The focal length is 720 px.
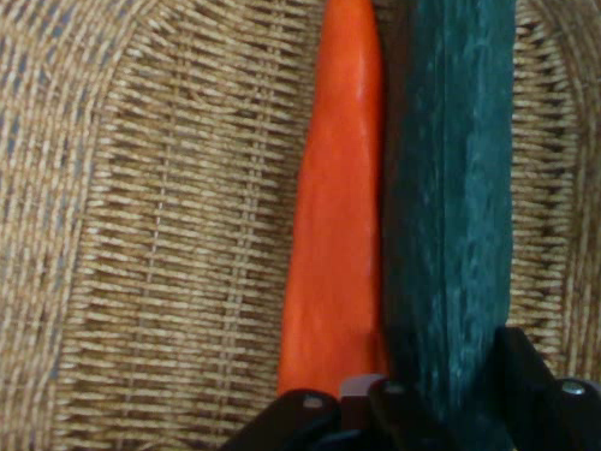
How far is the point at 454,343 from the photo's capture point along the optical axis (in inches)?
6.49

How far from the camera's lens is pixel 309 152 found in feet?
0.732

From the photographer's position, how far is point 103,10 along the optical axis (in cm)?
25.9

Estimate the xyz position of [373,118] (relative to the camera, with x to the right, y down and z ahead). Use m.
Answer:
(0.022, -0.032, 0.217)

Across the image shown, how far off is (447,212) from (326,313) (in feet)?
0.183

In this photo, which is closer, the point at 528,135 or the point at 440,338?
the point at 440,338

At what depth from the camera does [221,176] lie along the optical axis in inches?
10.22

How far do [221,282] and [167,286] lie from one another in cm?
1.9

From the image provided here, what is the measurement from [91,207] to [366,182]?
10.2cm

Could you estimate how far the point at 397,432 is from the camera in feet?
0.381

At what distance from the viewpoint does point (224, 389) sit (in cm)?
25.0

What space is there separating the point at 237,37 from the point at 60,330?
11.9cm

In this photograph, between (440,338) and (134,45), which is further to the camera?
(134,45)

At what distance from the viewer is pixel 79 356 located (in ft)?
0.829

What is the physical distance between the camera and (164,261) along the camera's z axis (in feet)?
0.851

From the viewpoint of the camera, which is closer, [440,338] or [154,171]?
[440,338]

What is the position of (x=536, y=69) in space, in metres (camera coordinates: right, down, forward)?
(0.082, -0.054, 0.250)

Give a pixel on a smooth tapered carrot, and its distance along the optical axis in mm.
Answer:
(338, 213), 212 mm
